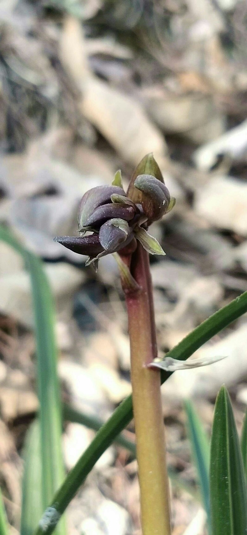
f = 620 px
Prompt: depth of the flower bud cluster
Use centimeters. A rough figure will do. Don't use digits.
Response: fifteen centimetres

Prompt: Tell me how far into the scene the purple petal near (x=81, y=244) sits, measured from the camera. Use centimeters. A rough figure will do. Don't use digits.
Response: fifteen centimetres

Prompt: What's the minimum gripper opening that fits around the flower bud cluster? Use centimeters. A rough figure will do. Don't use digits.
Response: three centimetres

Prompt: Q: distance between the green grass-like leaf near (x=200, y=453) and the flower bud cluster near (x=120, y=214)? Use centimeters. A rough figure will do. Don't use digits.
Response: fifteen centimetres

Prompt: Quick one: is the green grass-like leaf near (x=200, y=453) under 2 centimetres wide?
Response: yes

